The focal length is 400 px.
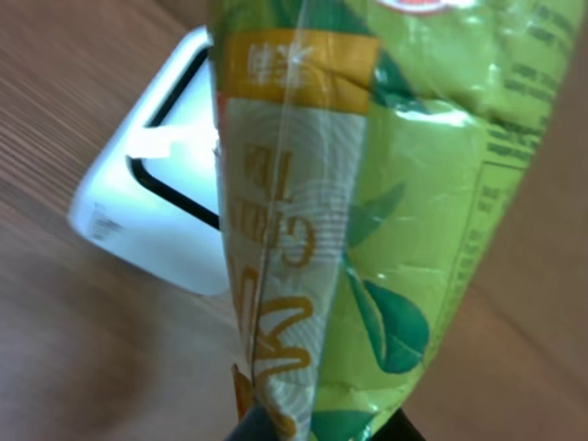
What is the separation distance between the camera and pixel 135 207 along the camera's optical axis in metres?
0.205

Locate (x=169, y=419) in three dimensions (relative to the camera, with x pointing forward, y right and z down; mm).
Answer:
(238, -72, 116)

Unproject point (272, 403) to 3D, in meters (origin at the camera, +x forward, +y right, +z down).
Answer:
(0.064, -0.003, 0.029)

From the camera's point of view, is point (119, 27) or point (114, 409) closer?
point (114, 409)

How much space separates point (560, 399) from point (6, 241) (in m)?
0.490

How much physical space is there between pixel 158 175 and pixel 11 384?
0.130m

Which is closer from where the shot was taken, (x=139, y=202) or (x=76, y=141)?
(x=139, y=202)

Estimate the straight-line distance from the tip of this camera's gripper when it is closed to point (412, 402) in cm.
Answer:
25.8

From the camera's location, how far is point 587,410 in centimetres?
39.9

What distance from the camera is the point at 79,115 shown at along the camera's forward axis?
10.38 inches

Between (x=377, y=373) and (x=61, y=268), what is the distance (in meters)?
0.223

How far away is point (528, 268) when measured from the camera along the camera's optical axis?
1.143 ft

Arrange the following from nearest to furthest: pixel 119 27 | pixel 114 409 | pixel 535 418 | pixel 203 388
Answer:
pixel 114 409 < pixel 203 388 < pixel 119 27 < pixel 535 418

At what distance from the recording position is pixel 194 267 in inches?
8.99

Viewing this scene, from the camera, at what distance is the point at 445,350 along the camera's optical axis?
0.339m

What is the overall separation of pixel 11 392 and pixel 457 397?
314 millimetres

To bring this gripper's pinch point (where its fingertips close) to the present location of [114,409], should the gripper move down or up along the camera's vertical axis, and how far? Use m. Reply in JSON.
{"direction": "down", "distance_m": 0.071}

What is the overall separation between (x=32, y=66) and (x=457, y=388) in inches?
15.61

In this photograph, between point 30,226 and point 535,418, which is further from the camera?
point 535,418

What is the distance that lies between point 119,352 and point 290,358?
201 mm

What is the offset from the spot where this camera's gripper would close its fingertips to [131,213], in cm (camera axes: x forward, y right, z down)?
(11.2, -8.8, -3.8)

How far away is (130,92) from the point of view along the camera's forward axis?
0.927 ft

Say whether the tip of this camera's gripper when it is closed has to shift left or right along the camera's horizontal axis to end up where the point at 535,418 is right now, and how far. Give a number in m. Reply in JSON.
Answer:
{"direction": "right", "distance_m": 0.226}

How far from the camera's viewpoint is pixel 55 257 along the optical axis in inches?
9.31

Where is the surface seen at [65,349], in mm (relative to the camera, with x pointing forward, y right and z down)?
(226, -124, 71)

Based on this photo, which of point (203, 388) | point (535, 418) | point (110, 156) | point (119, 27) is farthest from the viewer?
point (535, 418)

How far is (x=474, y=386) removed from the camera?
0.342 m
